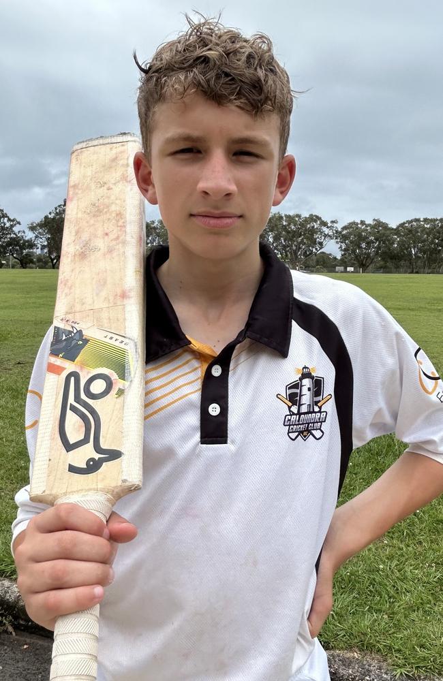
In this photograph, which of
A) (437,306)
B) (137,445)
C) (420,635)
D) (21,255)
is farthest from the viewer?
(21,255)

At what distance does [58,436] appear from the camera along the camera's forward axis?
1178 mm

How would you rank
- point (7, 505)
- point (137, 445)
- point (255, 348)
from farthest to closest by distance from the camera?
point (7, 505) > point (255, 348) > point (137, 445)

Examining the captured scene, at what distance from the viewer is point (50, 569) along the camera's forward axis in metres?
0.97

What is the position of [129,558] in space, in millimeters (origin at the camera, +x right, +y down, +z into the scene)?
(-211, 503, 1320)

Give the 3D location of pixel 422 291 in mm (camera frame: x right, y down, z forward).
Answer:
(7741, -1873, 22031)

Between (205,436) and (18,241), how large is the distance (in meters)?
72.1

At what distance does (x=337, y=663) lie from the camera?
219 centimetres

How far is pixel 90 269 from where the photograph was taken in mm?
1456

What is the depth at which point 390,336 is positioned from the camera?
1.47 m

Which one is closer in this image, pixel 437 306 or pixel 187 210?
pixel 187 210

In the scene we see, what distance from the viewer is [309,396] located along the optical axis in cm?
139

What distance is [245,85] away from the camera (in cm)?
133

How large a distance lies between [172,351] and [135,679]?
777 millimetres

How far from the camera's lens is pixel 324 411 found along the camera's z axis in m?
1.40

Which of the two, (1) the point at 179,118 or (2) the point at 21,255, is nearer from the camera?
(1) the point at 179,118

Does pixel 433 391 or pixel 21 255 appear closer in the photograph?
pixel 433 391

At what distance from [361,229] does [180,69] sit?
74.0 m

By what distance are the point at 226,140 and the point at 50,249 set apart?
216 feet

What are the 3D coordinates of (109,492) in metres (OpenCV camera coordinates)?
(-0.21, 0.29, 1.09)

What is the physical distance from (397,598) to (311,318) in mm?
1706

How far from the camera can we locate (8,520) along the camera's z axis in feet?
10.4

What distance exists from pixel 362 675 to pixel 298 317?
151cm
